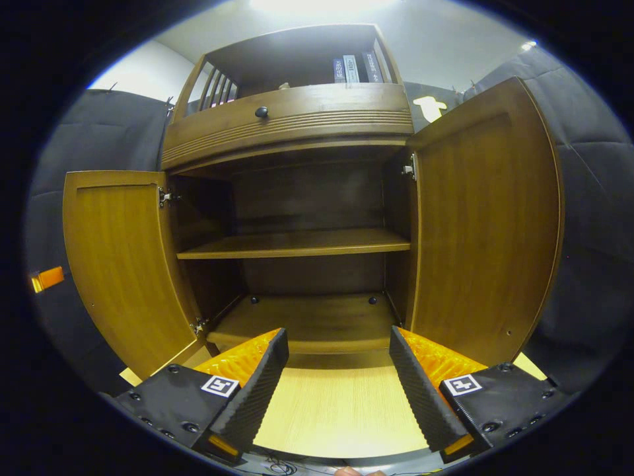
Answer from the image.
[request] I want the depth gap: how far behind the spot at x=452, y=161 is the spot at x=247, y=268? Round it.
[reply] Roughly 58 cm
